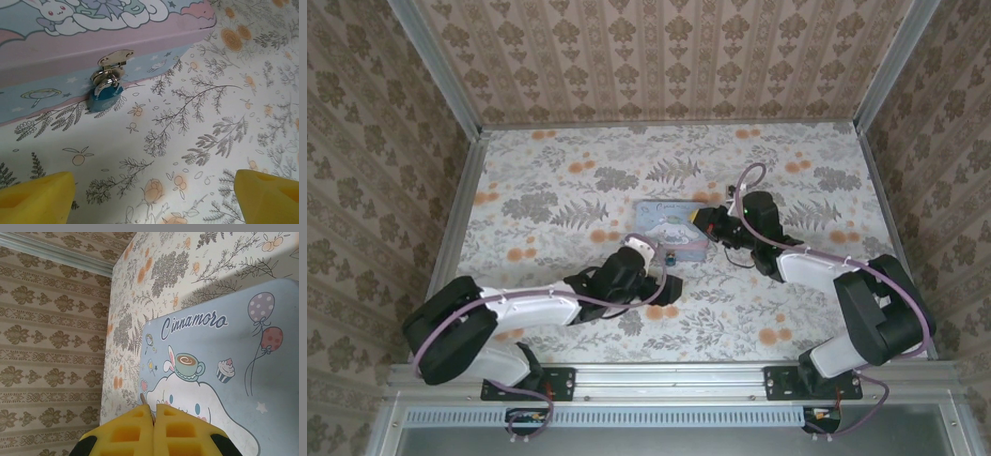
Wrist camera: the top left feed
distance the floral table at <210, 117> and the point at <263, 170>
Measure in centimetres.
Straight line: 9.1 centimetres.

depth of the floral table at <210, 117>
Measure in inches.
It's roughly 7.9 inches from the lens.

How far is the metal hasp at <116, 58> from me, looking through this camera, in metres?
Around 0.101 metres.

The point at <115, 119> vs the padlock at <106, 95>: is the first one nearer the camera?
nope

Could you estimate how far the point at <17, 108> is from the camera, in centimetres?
The depth is 10.8 centimetres.

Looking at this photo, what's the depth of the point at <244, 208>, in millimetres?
86 millimetres, roughly.

